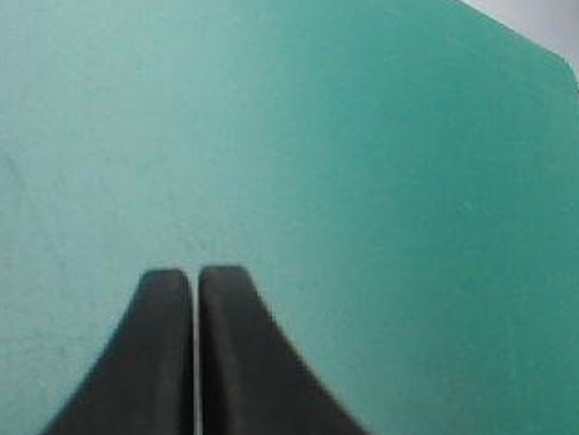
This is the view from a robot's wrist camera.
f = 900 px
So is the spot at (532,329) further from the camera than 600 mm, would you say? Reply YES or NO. YES
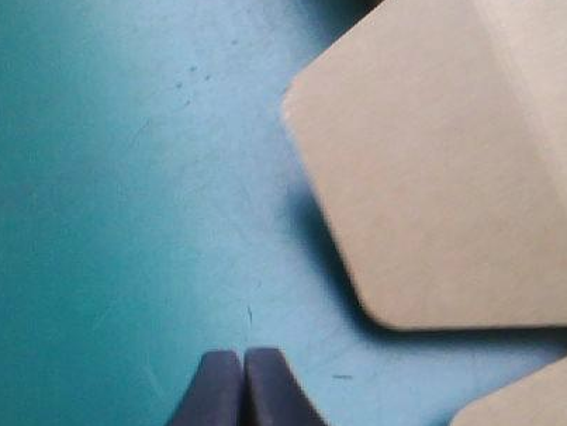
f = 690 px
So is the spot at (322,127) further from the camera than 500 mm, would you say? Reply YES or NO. NO
